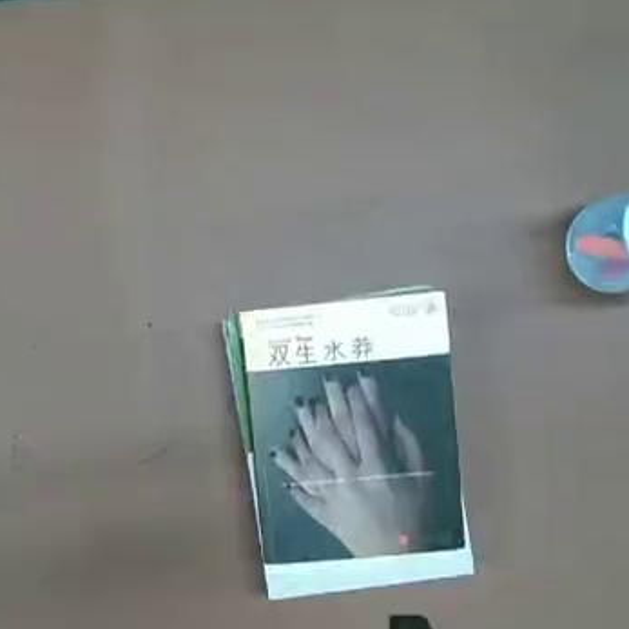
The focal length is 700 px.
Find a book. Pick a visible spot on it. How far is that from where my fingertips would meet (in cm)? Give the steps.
Where the fingertips would meet: at (188, 620), depth ≈ 15.6 cm
Book: at (343, 388), depth ≈ 57.1 cm
Ahead = object depth - fingertip depth = 57.1 - 15.6 = 41.5 cm
Right of the fingertips ≈ 10.3 cm
Down from the fingertips ≈ -4.3 cm
Distance = √(ahead² + right² + down²) = √(41.5² + 10.3² + (-4.3)²) = 43.0 cm
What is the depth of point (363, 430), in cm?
57.2
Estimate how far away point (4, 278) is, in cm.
62.9
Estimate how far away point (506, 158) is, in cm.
62.2
